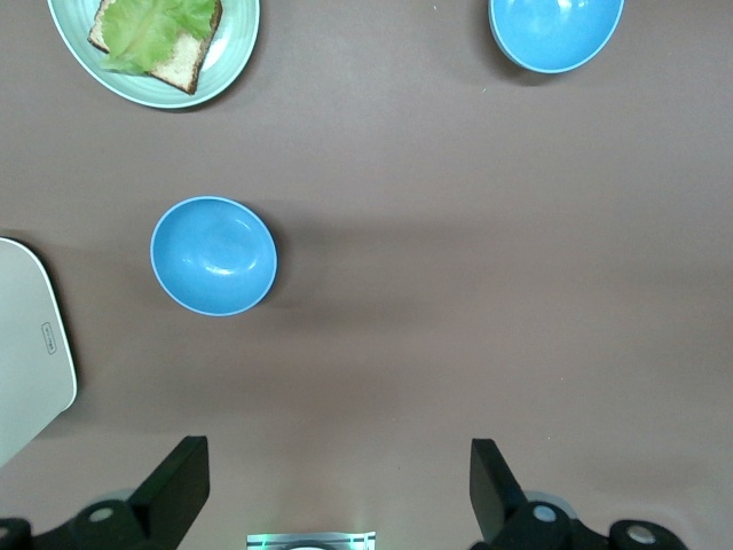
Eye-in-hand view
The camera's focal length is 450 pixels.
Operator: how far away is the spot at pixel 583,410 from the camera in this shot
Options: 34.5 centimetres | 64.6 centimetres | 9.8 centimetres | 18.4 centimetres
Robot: 64.6 centimetres
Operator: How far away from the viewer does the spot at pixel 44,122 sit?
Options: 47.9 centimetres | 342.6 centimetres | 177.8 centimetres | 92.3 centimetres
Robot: 47.9 centimetres
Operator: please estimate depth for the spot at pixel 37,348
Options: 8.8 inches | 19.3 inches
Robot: 19.3 inches
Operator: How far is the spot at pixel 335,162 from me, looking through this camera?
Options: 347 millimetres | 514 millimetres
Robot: 514 millimetres
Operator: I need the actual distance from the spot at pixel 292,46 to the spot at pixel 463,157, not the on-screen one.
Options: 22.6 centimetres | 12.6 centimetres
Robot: 22.6 centimetres
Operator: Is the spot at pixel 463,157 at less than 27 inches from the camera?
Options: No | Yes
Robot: Yes
